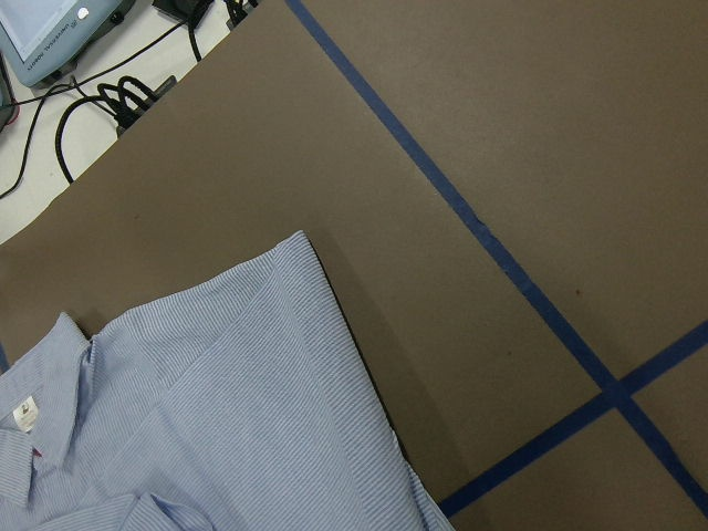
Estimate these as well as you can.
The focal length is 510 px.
Work out how far point 412,291 is from the camera's viewpoint. A rough figure will do.
=> That's 34 cm.
Give the depth of point 606,315 relative to the camera. A rough figure will do.
=> Approximately 30 cm.
Looking at this photo, what's the depth of point 83,278? A rough figure will do.
=> 45 cm or so.
